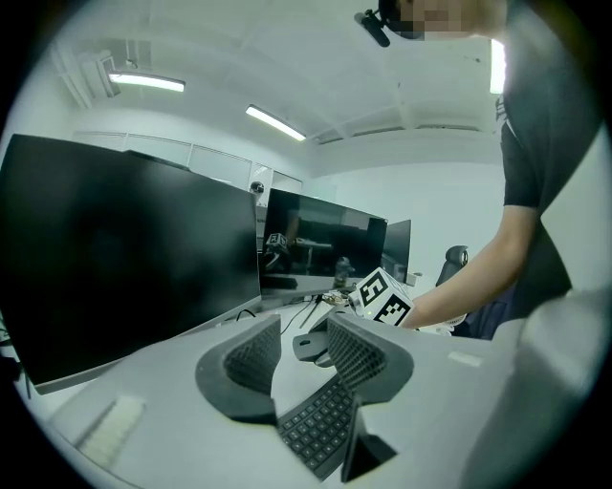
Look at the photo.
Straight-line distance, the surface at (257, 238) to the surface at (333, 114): 3.36 m.
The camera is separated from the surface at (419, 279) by 1.26 m.
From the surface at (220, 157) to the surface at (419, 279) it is 3.61 m.
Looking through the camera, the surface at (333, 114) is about 2.36 m away.
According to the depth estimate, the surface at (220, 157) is 2.26 m from the camera.
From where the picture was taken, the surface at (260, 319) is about 0.10 m away.
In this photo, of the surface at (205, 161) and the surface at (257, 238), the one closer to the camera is the surface at (257, 238).
